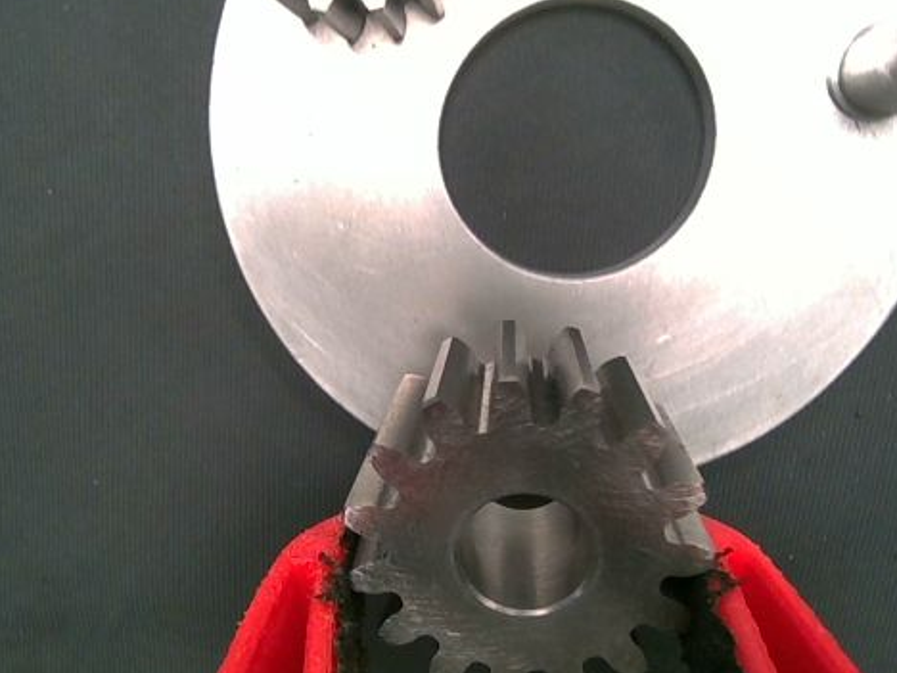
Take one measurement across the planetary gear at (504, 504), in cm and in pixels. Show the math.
Real span: about 3.5 cm
Endpoints: (376, 438), (661, 585)
Apparent span = sqrt((661 - 376)^2 + (585 - 438)^2) = 321 px
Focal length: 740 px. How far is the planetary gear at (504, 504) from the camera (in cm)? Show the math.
Distance = focal length * real span / apparent span = 740 * 3.5 / 321 = 8.1 cm
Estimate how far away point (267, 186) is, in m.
0.143
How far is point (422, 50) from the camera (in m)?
0.135
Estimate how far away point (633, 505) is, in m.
0.079
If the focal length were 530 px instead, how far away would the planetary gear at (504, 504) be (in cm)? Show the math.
Distance = focal length * real span / apparent span = 530 * 3.5 / 321 = 5.8 cm
